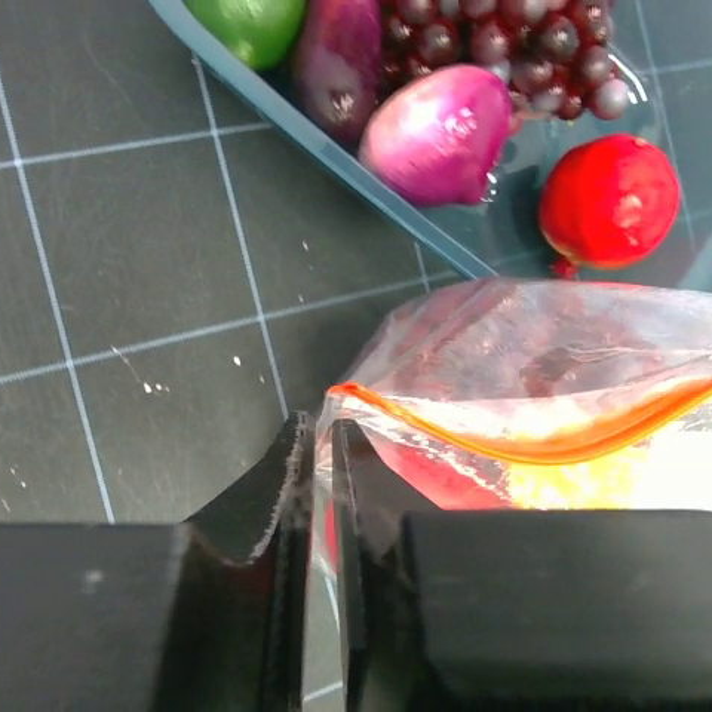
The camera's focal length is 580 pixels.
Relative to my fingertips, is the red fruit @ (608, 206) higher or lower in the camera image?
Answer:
higher
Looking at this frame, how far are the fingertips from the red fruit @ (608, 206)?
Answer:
9.7 inches
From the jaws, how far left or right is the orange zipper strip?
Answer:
right 3.1 inches
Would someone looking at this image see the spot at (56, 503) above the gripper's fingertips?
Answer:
no
